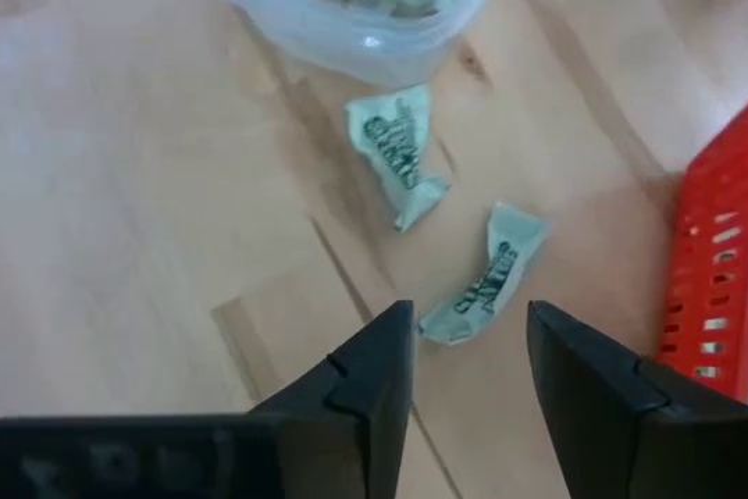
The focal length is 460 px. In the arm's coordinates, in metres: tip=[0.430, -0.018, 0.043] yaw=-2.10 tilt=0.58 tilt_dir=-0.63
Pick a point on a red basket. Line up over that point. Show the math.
Red basket: pixel (733, 236)
Where the gripper would land: (462, 330)
Offset right in the image ≈ 0.076 m
Offset up in the image ≈ 0.026 m
Image right, in the arm's axes = (cos(yaw), sin(yaw)) = (cos(-2.10), sin(-2.10)) = (-0.505, -0.863)
Image up, in the arm's axes = (-sin(yaw), cos(yaw)) = (0.863, -0.505)
Move = offset right · image right + offset up · image up = 0.076 · (-0.505, -0.863) + 0.026 · (0.863, -0.505) = (-0.016, -0.079) m
Target = tip + move = (0.430, -0.018) + (-0.016, -0.079) = (0.414, -0.097) m
Distance to move = √((-0.016)² + (-0.079)²) = 0.081 m
Lined up already (within 0.02 m)? 0.081 ≥ 0.02, so no
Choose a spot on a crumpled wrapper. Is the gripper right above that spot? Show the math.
Crumpled wrapper: pixel (485, 278)
Where the gripper would land: (462, 330)
Offset right in the image ≈ 0.008 m
Offset up in the image ≈ 0.018 m
Image right, in the arm's axes = (cos(yaw), sin(yaw)) = (cos(-2.10), sin(-2.10)) = (-0.505, -0.863)
Image up, in the arm's axes = (-sin(yaw), cos(yaw)) = (0.863, -0.505)
Move = offset right · image right + offset up · image up = 0.008 · (-0.505, -0.863) + 0.018 · (0.863, -0.505) = (0.011, -0.016) m
Target = tip + move = (0.430, -0.018) + (0.011, -0.016) = (0.441, -0.034) m
Distance to move = √(0.011² + (-0.016)²) = 0.019 m
Lined up (within 0.02 m)? 0.019 < 0.02, so yes
